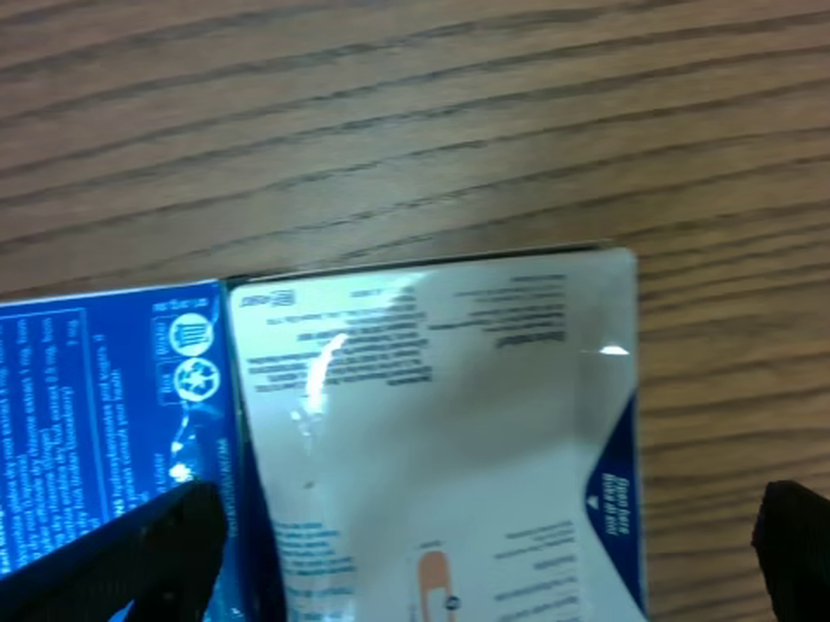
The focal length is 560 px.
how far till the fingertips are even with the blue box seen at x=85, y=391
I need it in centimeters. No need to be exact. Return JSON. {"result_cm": 2}
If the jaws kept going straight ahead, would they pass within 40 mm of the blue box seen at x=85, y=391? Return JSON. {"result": false}
